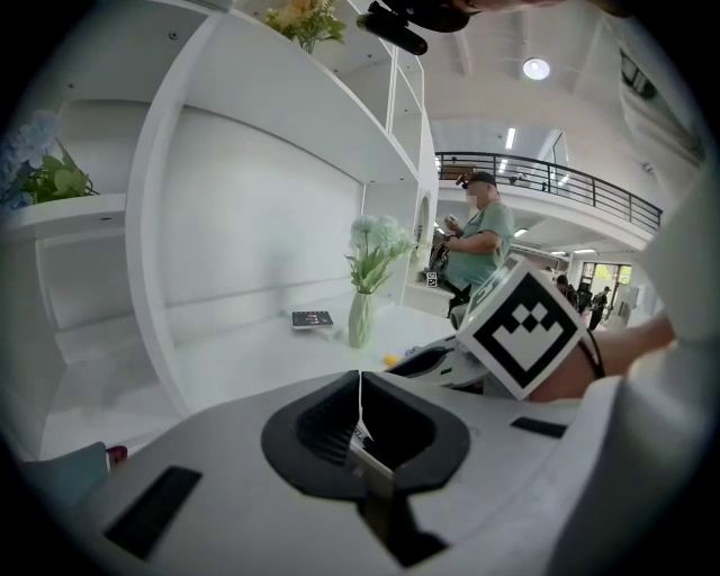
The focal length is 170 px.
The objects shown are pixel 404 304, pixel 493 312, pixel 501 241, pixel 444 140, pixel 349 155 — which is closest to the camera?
pixel 493 312

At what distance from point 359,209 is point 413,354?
0.69 metres

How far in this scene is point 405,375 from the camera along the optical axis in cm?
18.7

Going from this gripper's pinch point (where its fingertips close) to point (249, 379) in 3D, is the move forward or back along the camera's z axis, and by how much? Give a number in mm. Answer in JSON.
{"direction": "forward", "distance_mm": 122}

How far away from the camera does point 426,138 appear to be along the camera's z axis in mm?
1360

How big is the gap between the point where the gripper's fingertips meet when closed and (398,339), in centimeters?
34.8

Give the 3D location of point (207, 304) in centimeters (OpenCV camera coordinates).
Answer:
(-34.1, 3.8, 30.8)

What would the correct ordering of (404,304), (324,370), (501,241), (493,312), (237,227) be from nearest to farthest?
(493,312) → (324,370) → (237,227) → (501,241) → (404,304)

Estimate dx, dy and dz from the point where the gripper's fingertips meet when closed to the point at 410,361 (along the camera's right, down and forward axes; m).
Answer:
(0.051, 0.033, 0.074)

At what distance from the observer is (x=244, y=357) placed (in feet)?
0.92

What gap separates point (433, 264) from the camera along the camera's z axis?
1.40 metres

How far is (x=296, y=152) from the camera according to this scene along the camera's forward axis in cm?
40.9

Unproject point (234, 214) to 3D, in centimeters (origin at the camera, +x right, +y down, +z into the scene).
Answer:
(-29.2, -17.2, 32.9)

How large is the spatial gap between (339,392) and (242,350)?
327 millimetres

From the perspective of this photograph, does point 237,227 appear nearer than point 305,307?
Yes

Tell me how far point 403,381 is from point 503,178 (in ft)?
17.21

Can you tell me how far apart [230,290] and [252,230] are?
16.2cm

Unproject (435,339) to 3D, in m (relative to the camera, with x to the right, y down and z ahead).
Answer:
(0.219, 0.148, 0.450)

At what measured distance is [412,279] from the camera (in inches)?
50.76

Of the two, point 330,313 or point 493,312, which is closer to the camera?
point 493,312

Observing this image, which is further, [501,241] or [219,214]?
[501,241]

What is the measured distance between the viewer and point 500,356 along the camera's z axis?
8.0cm

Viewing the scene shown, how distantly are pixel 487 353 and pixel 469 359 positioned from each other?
0.04 metres

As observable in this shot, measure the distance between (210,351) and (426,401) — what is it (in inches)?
15.50

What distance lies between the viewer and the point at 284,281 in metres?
0.50

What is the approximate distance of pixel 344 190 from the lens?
62.5 centimetres

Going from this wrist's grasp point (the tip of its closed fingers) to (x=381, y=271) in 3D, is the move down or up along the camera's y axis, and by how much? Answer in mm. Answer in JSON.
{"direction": "up", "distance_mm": 85}
